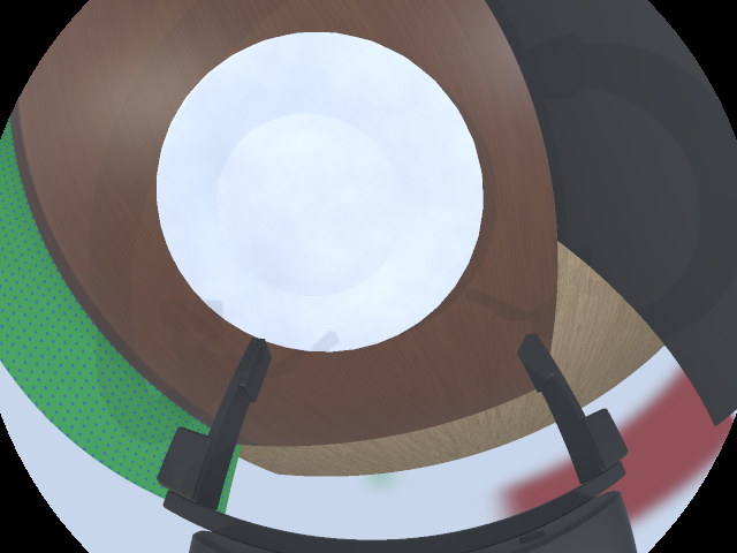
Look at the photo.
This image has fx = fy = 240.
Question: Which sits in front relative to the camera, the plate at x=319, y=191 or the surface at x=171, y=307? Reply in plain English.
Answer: Looking at the plate at x=319, y=191 and the surface at x=171, y=307, the camera sits closer to the plate at x=319, y=191.

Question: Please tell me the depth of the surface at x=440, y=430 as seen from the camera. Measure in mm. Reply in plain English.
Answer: The camera is separated from the surface at x=440, y=430 by 2269 mm.

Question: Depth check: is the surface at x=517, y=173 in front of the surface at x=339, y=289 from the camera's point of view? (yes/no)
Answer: Yes.

